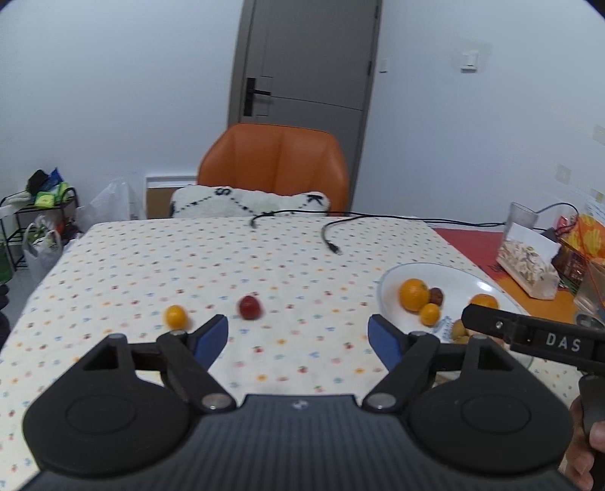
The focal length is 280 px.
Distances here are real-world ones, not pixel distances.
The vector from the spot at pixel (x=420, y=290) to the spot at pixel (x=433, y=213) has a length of 105.1 centimetres.
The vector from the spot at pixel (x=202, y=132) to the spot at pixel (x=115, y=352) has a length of 166.7 centimetres.
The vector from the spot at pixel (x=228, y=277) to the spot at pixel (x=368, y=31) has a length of 189.7 centimetres.
